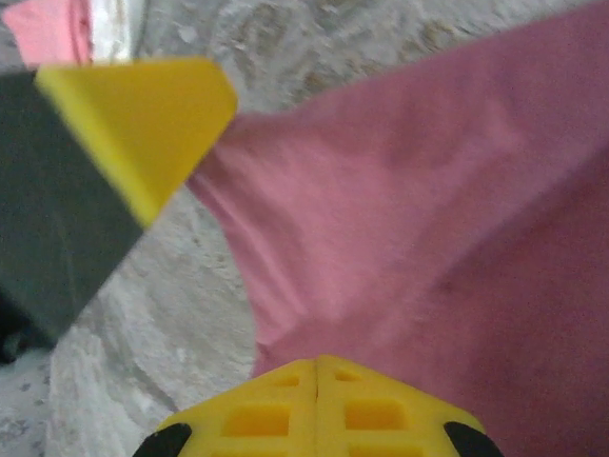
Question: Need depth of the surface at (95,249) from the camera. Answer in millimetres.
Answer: It's roughly 85 millimetres from the lens.

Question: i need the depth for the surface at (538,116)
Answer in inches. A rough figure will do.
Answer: Around 5 inches.

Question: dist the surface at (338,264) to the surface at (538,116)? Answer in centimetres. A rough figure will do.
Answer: Looks like 10 centimetres.

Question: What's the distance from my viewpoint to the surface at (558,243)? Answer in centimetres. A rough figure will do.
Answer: The camera is 12 centimetres from the surface at (558,243).

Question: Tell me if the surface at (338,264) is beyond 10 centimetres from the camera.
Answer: yes

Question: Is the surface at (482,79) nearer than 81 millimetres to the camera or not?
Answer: no

